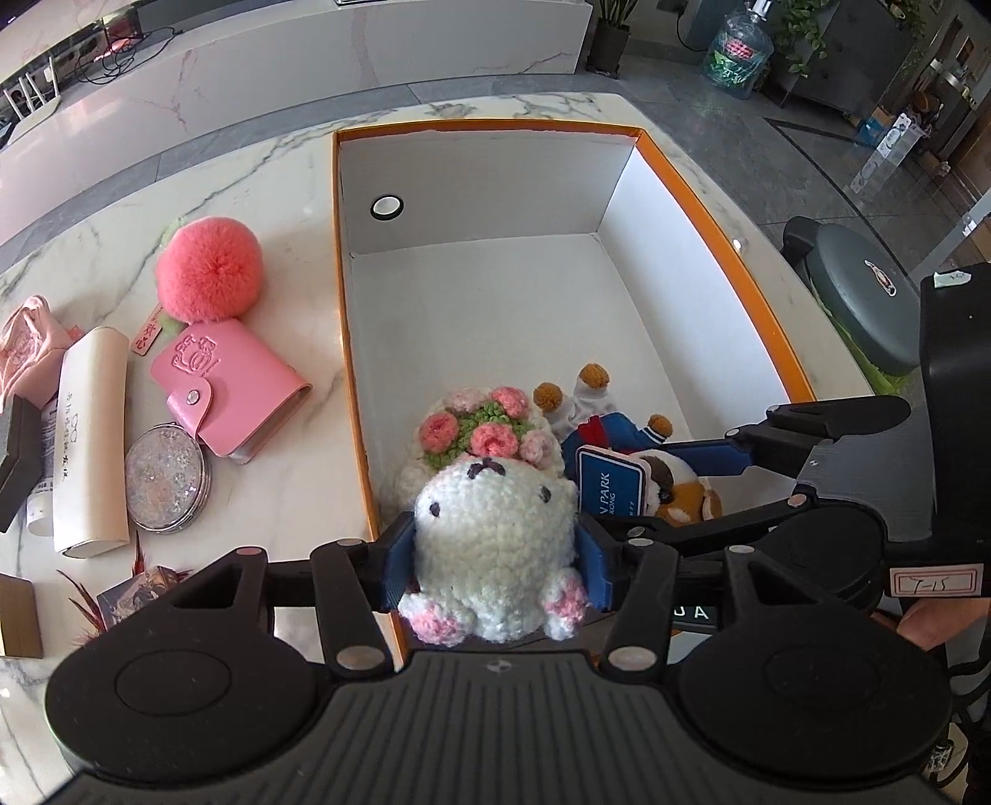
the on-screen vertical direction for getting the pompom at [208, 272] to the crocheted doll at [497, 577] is down
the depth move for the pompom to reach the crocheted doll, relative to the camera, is closer
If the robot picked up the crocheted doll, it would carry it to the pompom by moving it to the left in the frame.
